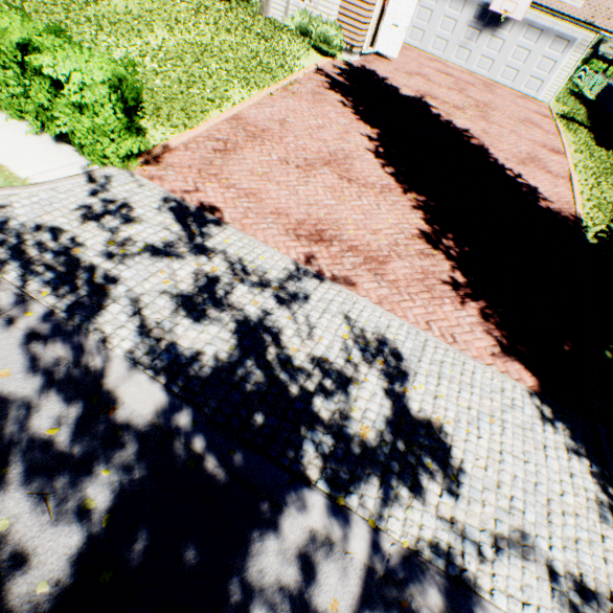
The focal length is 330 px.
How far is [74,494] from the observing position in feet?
10.7

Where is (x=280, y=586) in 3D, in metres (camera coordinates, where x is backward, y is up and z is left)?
(-3.13, -2.62, 0.23)

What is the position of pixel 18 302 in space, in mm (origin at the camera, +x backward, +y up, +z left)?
(-4422, 44, 3688)

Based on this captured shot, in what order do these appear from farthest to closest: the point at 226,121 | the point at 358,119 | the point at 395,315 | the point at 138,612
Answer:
the point at 358,119 > the point at 226,121 > the point at 395,315 > the point at 138,612

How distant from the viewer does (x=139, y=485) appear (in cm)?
341

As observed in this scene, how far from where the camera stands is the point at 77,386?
3.90 meters

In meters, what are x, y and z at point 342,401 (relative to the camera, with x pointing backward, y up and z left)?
(-4.52, -1.29, -0.50)

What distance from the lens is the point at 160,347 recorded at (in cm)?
445

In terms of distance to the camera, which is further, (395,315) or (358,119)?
(358,119)

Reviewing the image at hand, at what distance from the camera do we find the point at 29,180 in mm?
5903

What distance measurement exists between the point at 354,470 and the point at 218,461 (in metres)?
1.58

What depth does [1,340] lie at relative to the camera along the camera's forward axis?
4053 mm

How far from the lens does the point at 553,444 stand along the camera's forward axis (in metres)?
4.94

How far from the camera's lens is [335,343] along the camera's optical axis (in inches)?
204

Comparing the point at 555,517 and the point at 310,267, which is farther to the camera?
the point at 310,267

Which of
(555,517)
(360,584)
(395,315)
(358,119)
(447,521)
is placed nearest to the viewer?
(360,584)

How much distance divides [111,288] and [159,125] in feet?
18.0

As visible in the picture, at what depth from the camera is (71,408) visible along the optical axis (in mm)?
3735

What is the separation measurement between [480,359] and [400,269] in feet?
7.46

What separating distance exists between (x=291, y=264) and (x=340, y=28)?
1169cm

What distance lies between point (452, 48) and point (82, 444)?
25255 millimetres

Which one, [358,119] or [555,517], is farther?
[358,119]

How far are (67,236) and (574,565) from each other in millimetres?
8152
